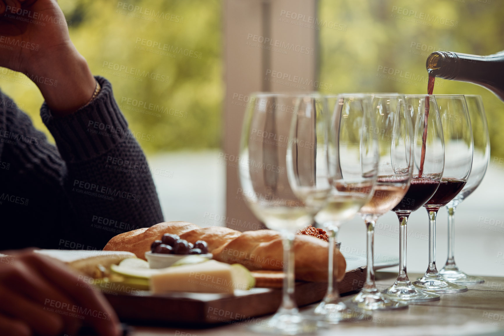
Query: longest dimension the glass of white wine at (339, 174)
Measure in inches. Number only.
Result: 9.0
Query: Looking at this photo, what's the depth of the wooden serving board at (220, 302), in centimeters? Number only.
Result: 79.6
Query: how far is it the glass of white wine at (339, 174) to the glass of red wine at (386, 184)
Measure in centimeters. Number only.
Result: 7.7
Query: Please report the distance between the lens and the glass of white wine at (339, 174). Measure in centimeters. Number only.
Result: 83.3
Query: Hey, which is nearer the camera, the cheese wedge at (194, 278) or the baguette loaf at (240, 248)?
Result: cheese wedge
